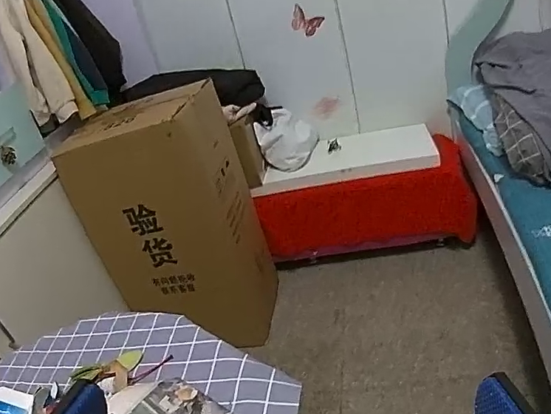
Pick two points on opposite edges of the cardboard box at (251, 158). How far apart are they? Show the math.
True size ≈ 25.2 cm
Edge pixels: (238, 119), (260, 185)
Size in the image = sqrt((260 - 238)^2 + (185 - 119)^2) = 70 px
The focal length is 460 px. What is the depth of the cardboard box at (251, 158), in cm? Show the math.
Depth = focal length * true size / size in the image = 460 * 25.2 / 70 = 165.6 cm
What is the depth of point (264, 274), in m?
1.597
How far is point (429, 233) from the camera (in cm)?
163.5
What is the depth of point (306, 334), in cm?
153.6
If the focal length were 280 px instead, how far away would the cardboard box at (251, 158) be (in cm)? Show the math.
Depth = focal length * true size / size in the image = 280 * 25.2 / 70 = 100.8 cm
